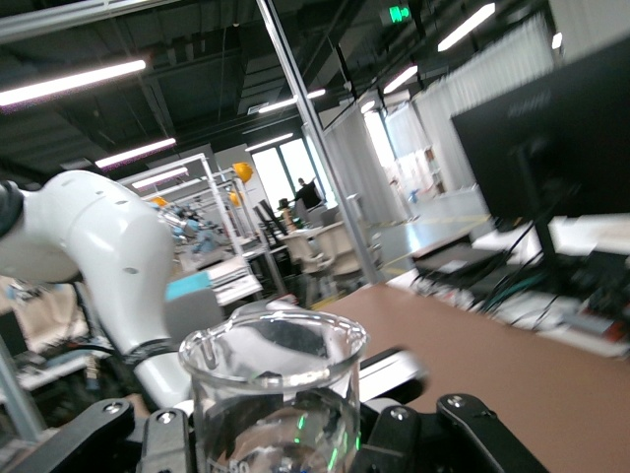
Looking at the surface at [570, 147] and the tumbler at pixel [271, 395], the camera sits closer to the tumbler at pixel [271, 395].
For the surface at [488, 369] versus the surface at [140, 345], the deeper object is the surface at [488, 369].
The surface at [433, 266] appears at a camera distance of 1175 mm.
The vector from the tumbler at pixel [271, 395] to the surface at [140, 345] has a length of 322 mm.
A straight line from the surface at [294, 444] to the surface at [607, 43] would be 810 mm long.
